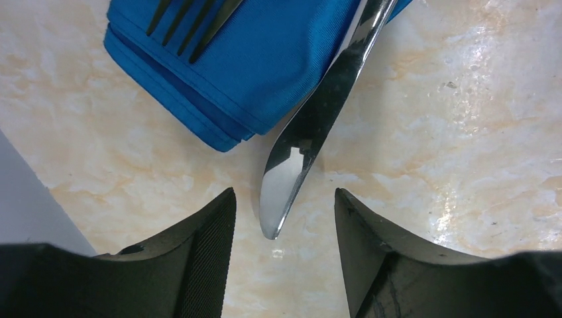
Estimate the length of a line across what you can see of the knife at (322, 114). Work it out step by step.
Physical size ≈ 1.6 cm
Edge pixels: (302, 104), (334, 120)
Size in pixels = √((334 - 302)² + (120 - 104)²) = 36 px
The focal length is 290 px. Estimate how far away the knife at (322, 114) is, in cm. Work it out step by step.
Distance = focal length · physical size / size in pixels = 290 · 1.6 / 36 = 12.9 cm
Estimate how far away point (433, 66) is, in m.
0.126
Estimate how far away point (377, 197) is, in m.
0.170
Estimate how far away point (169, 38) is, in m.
0.104
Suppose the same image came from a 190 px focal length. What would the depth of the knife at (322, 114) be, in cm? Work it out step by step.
Distance = focal length · physical size / size in pixels = 190 · 1.6 / 36 = 8.4 cm
